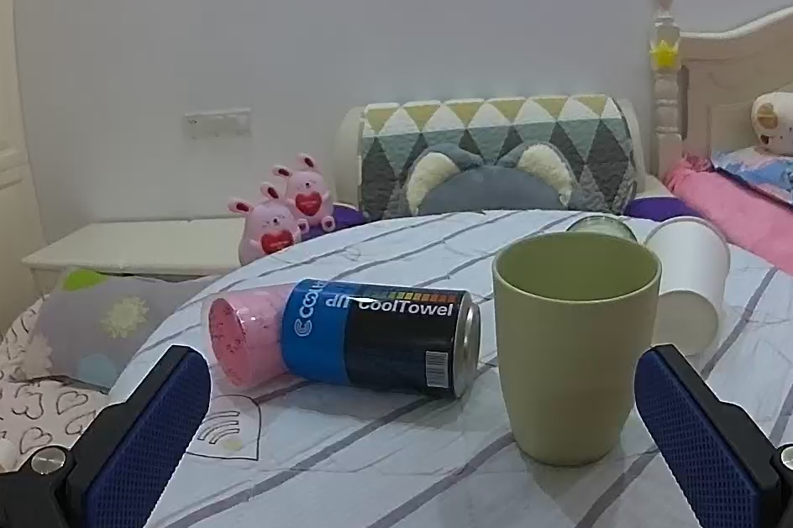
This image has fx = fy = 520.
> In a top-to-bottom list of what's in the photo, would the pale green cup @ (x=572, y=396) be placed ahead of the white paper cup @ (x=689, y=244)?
No
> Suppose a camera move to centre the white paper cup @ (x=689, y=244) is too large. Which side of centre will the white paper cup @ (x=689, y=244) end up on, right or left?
Left
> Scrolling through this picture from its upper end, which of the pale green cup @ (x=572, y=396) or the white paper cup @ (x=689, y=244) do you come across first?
The white paper cup
